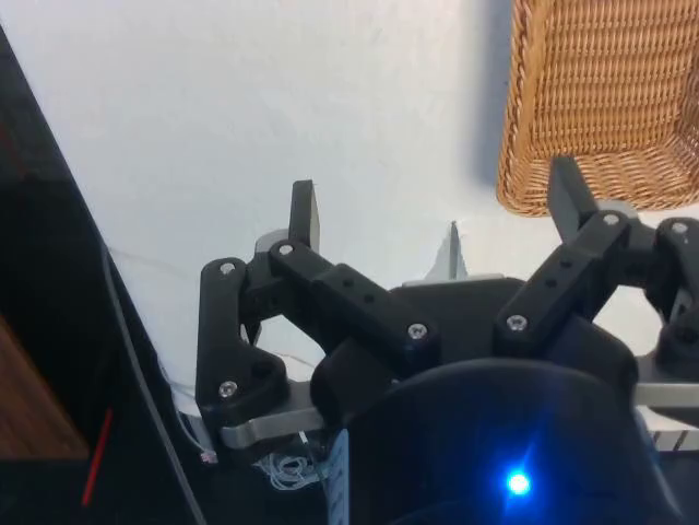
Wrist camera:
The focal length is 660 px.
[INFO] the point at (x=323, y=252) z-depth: 73.7 centimetres
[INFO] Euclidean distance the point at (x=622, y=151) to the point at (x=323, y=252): 31.7 centimetres
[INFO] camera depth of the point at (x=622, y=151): 61.9 centimetres
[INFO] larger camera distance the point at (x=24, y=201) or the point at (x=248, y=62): The point at (x=24, y=201)
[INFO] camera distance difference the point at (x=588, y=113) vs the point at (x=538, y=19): 8.1 centimetres
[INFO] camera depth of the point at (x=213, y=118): 61.4 centimetres
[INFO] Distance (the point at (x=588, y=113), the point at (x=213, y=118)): 33.6 centimetres
